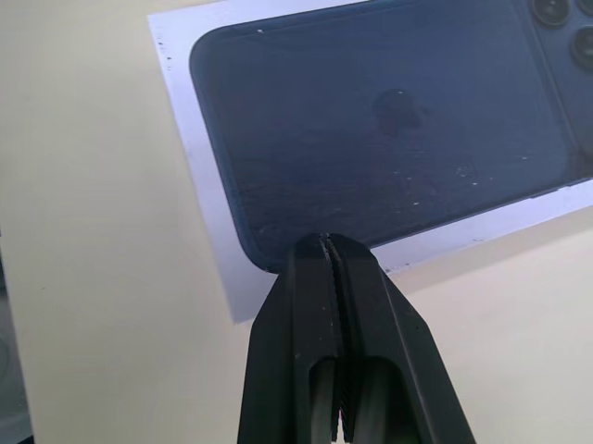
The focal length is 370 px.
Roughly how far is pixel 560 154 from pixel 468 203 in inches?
1.61

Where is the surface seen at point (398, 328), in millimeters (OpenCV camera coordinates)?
(19, 19, 64)

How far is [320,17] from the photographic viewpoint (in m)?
0.12

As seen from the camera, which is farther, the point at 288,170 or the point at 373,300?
the point at 288,170

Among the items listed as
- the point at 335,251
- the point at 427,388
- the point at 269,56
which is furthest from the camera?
the point at 269,56

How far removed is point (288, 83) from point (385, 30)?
0.04m

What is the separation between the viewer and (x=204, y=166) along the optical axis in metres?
0.10

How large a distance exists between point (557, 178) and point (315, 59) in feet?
0.29

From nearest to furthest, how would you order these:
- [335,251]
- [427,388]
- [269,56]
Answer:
[427,388] → [335,251] → [269,56]

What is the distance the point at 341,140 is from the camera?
0.353ft

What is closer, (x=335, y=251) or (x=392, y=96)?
(x=335, y=251)

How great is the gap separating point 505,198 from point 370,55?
6.2 cm

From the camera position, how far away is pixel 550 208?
0.395ft

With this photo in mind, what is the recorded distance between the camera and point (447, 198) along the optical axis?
11.0 centimetres

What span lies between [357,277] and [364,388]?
2.0cm

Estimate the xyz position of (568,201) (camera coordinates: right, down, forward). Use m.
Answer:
(0.094, -0.007, 0.122)

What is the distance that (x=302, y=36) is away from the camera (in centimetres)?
11.3

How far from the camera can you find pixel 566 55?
0.13m

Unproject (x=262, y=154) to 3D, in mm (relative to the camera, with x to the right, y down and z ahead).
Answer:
(-8, -19, 104)

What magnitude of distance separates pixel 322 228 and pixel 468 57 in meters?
0.07

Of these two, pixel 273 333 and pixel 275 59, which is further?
pixel 275 59

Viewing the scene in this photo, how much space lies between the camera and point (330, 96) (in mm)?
110

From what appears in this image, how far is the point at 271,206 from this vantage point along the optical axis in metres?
0.10
